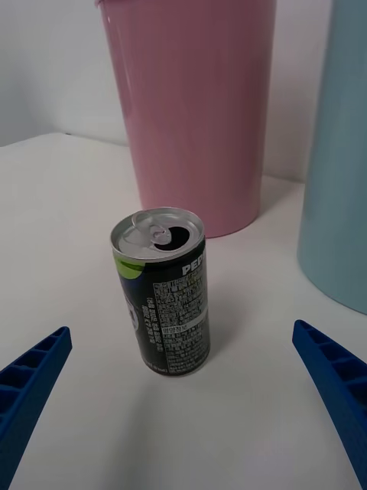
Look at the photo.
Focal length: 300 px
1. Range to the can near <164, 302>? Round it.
Approximately 6 inches.
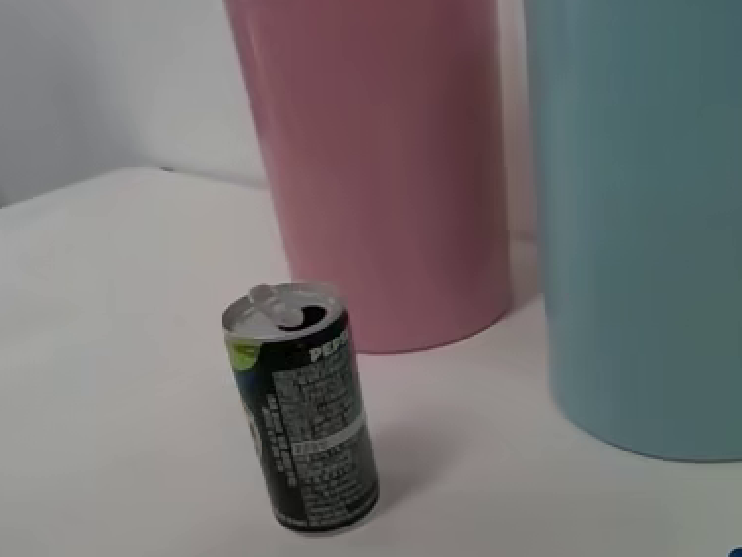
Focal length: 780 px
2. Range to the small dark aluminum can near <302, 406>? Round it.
Approximately 12 inches.
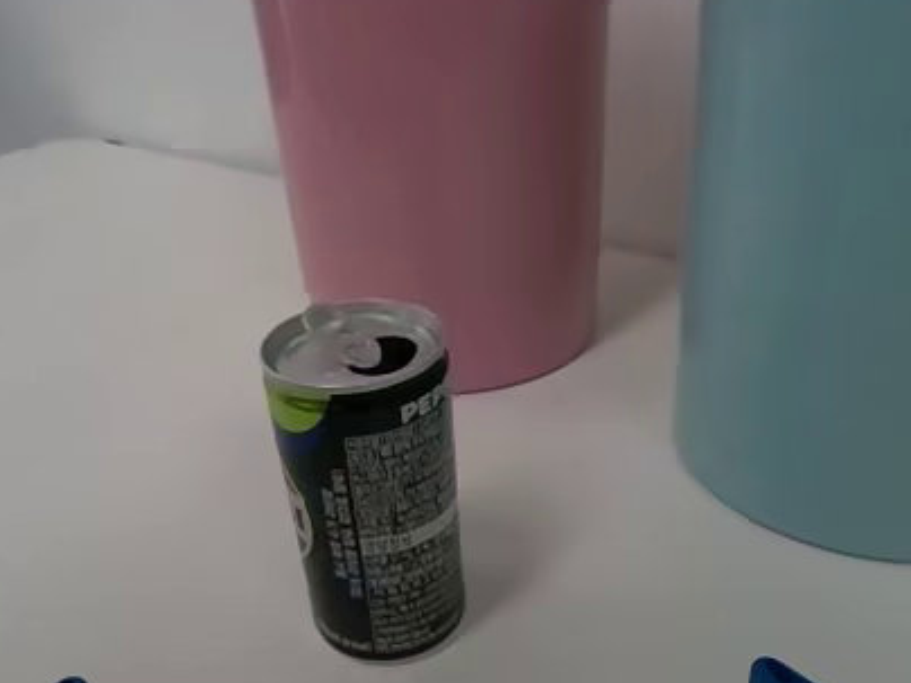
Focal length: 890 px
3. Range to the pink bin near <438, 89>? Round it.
Approximately 13 inches.
